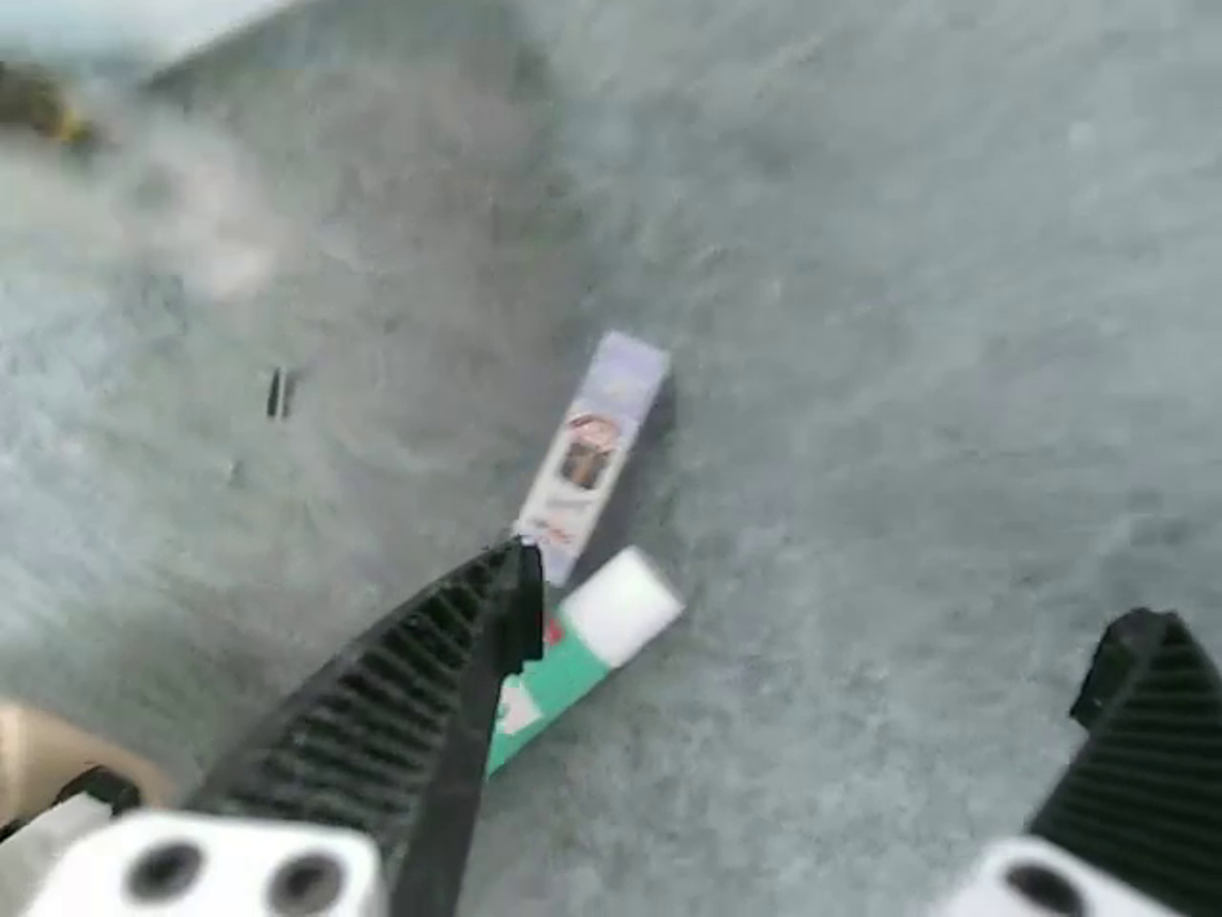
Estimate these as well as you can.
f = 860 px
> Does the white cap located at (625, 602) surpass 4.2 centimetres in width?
Nope.
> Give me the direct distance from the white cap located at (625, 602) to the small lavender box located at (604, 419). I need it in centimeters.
4.3
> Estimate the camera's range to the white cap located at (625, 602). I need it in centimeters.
20.3
